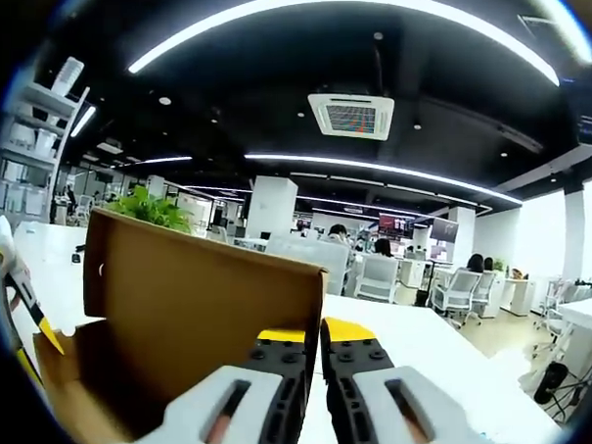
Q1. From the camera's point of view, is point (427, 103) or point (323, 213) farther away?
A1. point (323, 213)

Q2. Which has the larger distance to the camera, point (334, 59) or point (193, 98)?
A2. point (193, 98)

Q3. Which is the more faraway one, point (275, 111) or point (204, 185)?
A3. point (204, 185)

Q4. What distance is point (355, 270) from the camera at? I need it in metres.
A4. 2.63

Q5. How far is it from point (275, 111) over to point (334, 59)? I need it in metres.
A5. 1.28

